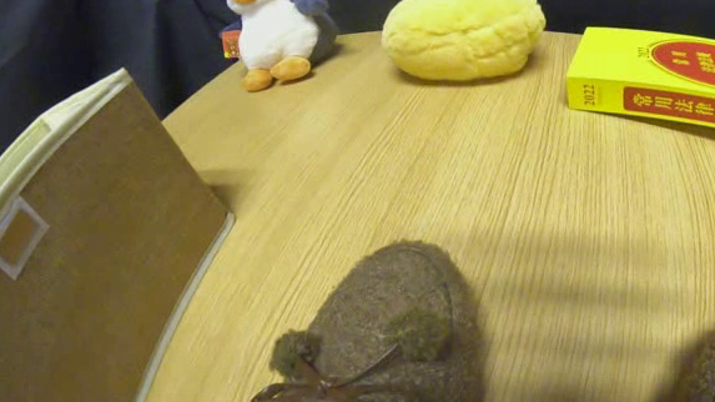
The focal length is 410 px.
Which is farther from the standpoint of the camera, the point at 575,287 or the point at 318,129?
the point at 318,129

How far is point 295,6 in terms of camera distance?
49.7cm

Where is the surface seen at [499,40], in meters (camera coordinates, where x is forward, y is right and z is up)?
(0.351, 0.122, 0.183)

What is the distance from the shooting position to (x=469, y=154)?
324 mm

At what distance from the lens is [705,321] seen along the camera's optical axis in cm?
15.8

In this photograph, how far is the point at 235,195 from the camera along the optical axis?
383 millimetres

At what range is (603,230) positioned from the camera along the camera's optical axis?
0.752 ft

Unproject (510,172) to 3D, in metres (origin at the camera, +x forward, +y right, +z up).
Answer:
(0.294, 0.113, 0.027)

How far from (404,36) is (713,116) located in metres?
0.293

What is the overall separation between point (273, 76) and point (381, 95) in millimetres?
185

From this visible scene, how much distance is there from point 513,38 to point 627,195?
21.1 centimetres

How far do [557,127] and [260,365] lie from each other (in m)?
0.312

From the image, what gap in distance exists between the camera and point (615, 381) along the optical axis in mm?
156

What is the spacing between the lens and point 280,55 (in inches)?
20.63

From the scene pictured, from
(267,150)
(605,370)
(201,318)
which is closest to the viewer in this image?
(605,370)

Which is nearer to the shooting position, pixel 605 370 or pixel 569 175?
pixel 605 370

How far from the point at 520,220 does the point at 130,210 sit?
0.875ft

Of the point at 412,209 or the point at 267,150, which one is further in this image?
the point at 267,150

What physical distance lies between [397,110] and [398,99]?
25 mm

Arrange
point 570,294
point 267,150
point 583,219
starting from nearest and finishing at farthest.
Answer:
point 570,294
point 583,219
point 267,150

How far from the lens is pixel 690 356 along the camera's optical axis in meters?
0.148

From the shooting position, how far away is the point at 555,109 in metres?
0.338

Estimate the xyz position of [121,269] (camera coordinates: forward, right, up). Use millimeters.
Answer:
(248, -167, -42)
